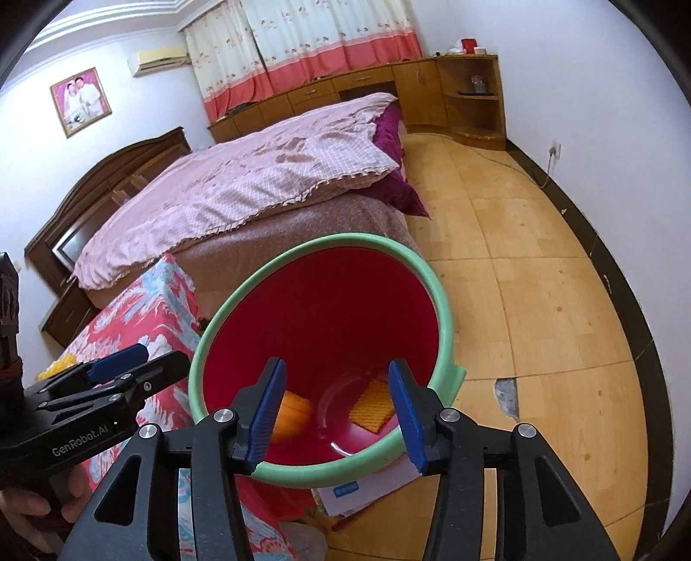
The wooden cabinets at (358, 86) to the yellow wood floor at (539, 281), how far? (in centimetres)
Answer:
My estimate is 249.5 cm.
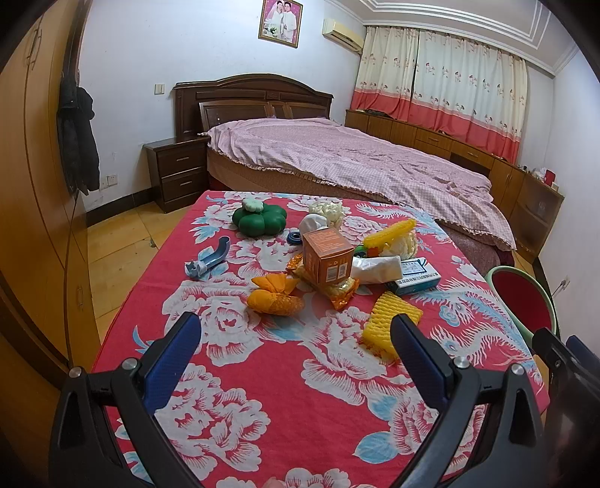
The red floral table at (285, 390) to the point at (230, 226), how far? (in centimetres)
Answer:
My estimate is 29.2 cm.
